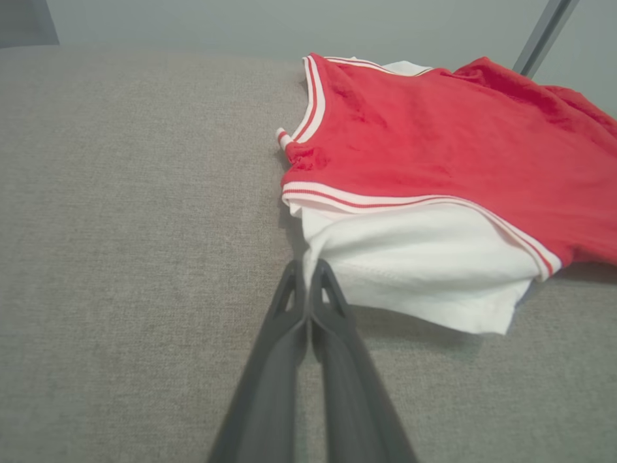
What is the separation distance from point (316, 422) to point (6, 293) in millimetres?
151

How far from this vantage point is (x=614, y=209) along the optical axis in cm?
23.8

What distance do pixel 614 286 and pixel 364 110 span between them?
221 millimetres

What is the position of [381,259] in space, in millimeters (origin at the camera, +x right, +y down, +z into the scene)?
(30, 12, 129)

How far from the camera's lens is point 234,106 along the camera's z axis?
27.3cm

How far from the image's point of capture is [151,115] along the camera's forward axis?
24.7cm

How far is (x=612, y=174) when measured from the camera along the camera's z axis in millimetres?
276

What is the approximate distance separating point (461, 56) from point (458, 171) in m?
0.606

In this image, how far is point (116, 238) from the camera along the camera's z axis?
0.168 metres

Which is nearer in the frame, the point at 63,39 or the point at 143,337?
the point at 143,337

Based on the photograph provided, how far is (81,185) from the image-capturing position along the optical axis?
0.189m

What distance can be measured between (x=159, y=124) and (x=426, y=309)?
0.223m

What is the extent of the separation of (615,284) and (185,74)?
0.385 m

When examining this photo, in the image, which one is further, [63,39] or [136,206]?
[63,39]

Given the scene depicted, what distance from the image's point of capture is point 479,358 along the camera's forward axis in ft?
0.511

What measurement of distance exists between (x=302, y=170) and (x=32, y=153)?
174 millimetres

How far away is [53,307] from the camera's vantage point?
14.1cm

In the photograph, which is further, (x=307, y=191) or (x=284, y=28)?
(x=284, y=28)

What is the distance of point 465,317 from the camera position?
0.463 feet

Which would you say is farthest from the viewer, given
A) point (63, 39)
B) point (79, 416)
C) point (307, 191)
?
point (63, 39)

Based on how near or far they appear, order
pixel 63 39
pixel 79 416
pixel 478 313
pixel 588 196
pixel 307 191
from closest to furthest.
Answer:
1. pixel 79 416
2. pixel 478 313
3. pixel 307 191
4. pixel 588 196
5. pixel 63 39

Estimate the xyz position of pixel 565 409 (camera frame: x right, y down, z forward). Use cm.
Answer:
(12.8, 8.9, 14.8)

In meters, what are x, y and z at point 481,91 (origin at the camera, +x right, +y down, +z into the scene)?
(0.184, -0.149, 0.340)
